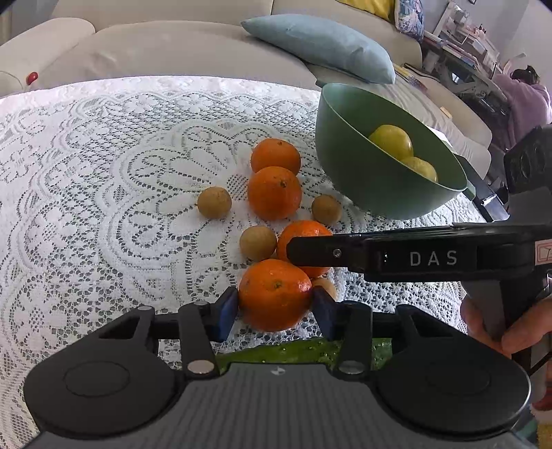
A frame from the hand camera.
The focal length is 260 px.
Input: Now find how far point (x=111, y=97) is from point (x=272, y=326). (Unit: inches) Reply in plain English.
Output: From point (x=272, y=326) to point (x=111, y=97) it is 14.5 inches.
Input: Seen from the camera, which is farther off, point (x=180, y=253) or point (x=111, y=97)? Reply in plain English.
Output: In this photo, of point (x=180, y=253) and point (x=111, y=97), the more distant one is point (x=111, y=97).
Input: Point (x=415, y=79) or point (x=335, y=53), which one's closer? Reply in plain English.
Output: Point (x=335, y=53) and point (x=415, y=79) differ in depth, and the closer of them is point (x=335, y=53).
Input: In terms of distance to the camera, which is greater: point (x=249, y=319) or point (x=126, y=217)? Reply in plain English.
Output: For point (x=249, y=319) versus point (x=126, y=217), the deeper object is point (x=126, y=217).
Input: Estimate the distance from the camera to point (x=272, y=326). (Unit: inches) Reply in plain English.
Output: Measured from the camera, point (x=272, y=326) is 5.4 inches away.
Input: Tell me the distance between point (x=249, y=319) and point (x=126, y=217). (Unit: inches) Reply in plain English.
Output: Point (x=249, y=319) and point (x=126, y=217) are 5.1 inches apart.
